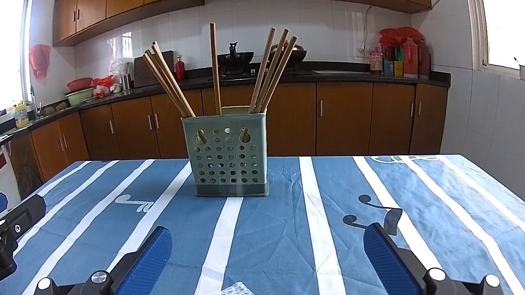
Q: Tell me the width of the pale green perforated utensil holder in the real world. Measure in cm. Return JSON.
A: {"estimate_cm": 12.8}
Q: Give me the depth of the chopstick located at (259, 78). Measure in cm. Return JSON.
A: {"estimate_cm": 29.6}
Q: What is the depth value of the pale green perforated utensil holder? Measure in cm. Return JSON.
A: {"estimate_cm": 35.6}
